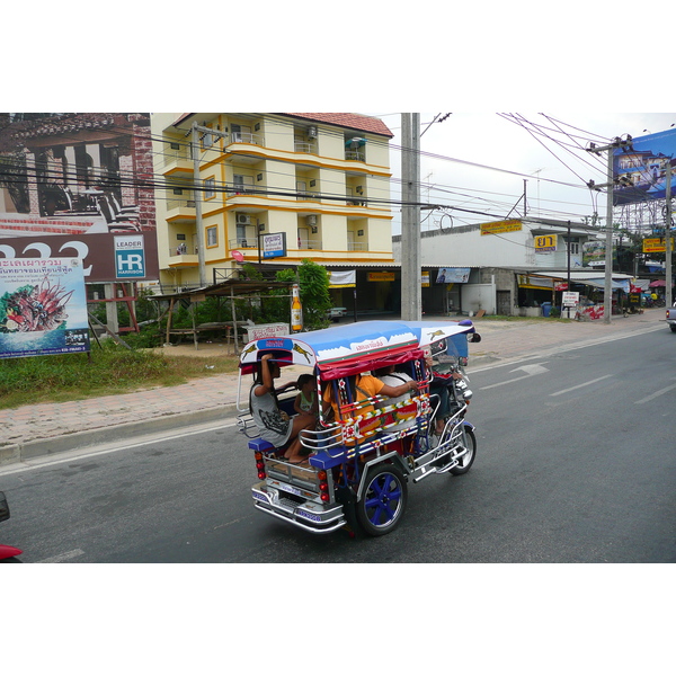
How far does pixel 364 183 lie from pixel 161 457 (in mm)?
29844

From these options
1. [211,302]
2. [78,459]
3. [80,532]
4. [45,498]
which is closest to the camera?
[80,532]

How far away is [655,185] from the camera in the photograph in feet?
129

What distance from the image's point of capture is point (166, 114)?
35156 millimetres

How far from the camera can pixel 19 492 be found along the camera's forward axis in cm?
599

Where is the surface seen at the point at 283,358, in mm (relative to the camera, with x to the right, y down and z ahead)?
(-486, 185, 4715)

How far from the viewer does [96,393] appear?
1067 cm

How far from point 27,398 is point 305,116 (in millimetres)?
25568

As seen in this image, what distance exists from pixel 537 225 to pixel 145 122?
2847cm

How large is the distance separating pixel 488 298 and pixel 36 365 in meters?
26.8

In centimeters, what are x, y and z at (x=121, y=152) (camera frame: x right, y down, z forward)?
(-1496, -1278, 3653)

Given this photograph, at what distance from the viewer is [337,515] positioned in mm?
4301

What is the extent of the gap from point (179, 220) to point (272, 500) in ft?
106

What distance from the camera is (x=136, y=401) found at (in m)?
10.0

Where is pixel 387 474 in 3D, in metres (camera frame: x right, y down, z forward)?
(0.43, 1.20, 4.66)

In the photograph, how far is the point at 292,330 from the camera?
59.5 ft

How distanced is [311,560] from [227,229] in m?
27.9

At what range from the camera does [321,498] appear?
14.2 ft

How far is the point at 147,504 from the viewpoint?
5.52 meters

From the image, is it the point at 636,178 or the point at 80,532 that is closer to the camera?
the point at 80,532

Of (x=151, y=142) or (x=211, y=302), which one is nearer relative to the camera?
(x=211, y=302)

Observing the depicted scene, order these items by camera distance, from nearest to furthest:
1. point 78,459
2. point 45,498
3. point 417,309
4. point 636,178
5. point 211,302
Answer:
point 45,498, point 78,459, point 417,309, point 211,302, point 636,178

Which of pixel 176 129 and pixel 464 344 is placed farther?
pixel 176 129
